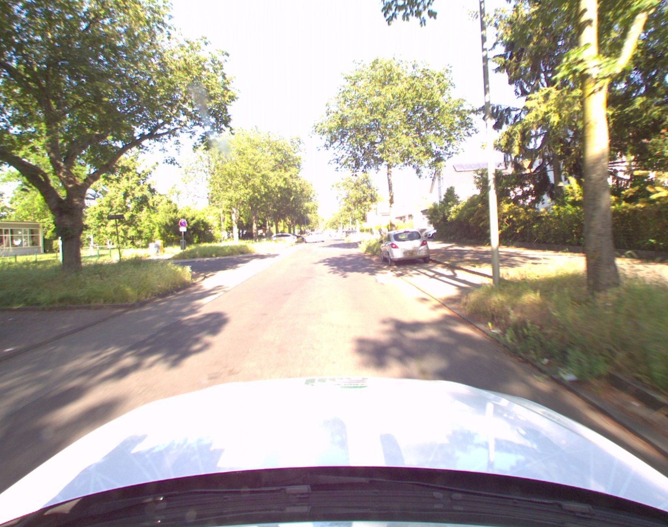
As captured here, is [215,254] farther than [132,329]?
Yes

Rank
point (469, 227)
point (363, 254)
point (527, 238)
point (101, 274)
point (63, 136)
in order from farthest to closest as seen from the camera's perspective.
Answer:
1. point (469, 227)
2. point (363, 254)
3. point (527, 238)
4. point (101, 274)
5. point (63, 136)

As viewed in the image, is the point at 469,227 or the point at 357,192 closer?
the point at 469,227

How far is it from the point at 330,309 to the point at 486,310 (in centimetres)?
276

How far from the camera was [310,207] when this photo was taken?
230ft

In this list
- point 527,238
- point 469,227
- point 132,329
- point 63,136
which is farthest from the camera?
point 469,227

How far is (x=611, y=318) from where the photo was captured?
14.1ft

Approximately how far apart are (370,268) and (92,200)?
53.7 metres

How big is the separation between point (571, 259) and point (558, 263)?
5223mm

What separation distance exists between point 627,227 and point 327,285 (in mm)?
9627

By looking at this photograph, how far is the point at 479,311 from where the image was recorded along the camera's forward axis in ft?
22.1

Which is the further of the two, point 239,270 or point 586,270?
point 239,270

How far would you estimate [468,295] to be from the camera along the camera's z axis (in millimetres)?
7512

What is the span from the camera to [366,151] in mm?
23626

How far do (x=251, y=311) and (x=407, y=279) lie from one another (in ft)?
19.4

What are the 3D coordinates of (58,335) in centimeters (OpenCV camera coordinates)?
(-494, 126, 709)

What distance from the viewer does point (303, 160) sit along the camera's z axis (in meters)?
40.7

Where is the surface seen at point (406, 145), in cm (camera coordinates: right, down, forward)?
(355, -574, 1873)

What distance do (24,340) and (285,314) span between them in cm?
440

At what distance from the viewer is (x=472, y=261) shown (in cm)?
1387

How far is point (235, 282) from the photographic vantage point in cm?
1291

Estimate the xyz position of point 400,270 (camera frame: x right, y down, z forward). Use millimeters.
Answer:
(2479, 220, 14787)

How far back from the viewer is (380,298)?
8887 mm
